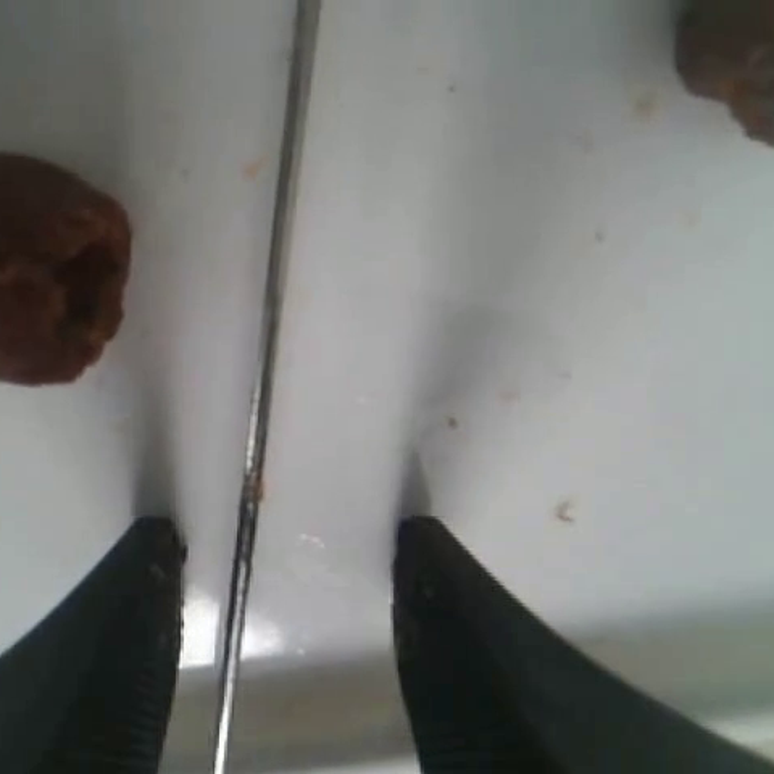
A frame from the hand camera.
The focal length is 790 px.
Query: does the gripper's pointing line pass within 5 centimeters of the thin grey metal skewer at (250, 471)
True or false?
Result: True
